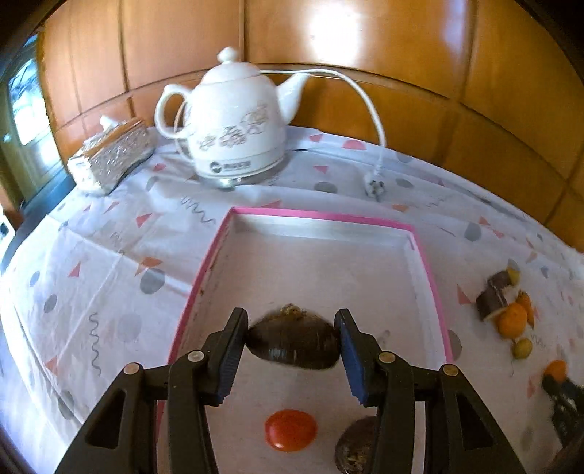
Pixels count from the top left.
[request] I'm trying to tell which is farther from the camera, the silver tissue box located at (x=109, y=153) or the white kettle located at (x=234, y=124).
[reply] silver tissue box
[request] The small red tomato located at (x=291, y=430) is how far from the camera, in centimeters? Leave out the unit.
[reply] 9.6
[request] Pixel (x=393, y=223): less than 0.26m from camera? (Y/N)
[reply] Y
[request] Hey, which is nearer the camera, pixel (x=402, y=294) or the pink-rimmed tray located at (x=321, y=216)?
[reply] pixel (x=402, y=294)
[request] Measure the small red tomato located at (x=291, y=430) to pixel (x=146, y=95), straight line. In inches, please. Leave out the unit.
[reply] 27.1
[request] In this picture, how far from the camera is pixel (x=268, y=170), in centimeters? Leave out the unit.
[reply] 30.4
